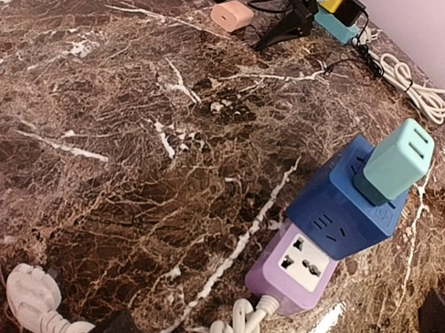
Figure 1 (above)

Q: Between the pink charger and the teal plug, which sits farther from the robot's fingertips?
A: pink charger
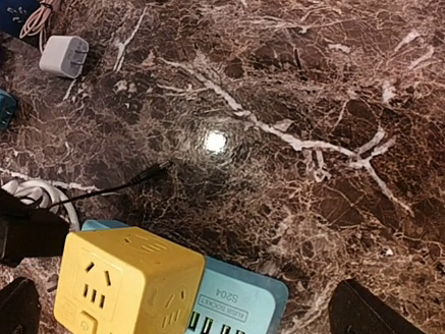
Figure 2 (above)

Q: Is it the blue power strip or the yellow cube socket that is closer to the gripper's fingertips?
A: yellow cube socket
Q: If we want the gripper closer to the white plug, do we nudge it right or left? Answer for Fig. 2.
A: left
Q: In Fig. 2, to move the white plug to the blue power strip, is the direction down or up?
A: down
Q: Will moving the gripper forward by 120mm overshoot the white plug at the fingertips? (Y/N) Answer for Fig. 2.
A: N
